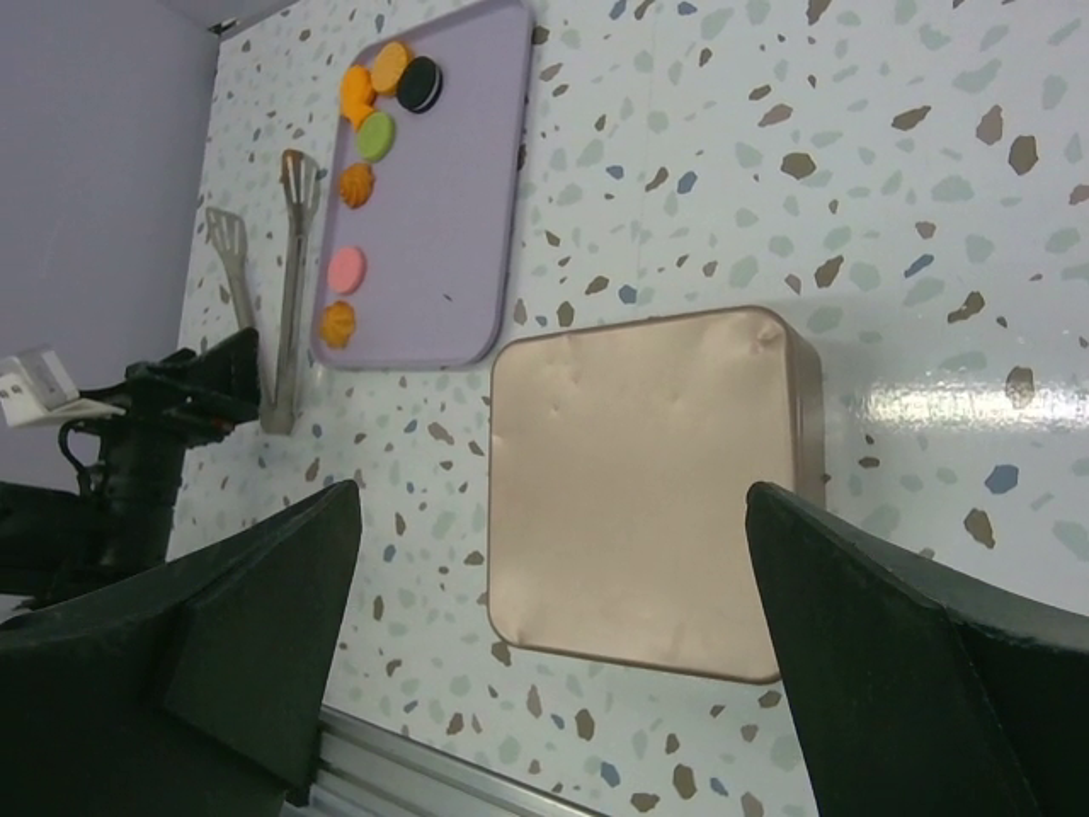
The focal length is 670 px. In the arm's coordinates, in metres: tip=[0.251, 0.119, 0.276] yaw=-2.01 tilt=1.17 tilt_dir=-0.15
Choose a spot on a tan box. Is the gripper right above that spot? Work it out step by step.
Tan box: pixel (637, 433)
Where the gripper would land: (826, 534)
Offset right in the image ~ -0.076 m
Offset up in the image ~ 0.053 m
Image right, in the arm's axes = (cos(yaw), sin(yaw)) = (cos(-2.01), sin(-2.01)) = (-0.425, -0.905)
Image up, in the arm's axes = (-sin(yaw), cos(yaw)) = (0.905, -0.425)
Move = offset right * image right + offset up * image up = -0.076 * (-0.425, -0.905) + 0.053 * (0.905, -0.425) = (0.080, 0.046) m
Goal = tip + move = (0.251, 0.119) + (0.080, 0.046) = (0.331, 0.165) m
Distance to move = sqrt(0.080**2 + 0.046**2) = 0.092 m
Lined up (within 0.02 m)? 0.092 >= 0.02, so no
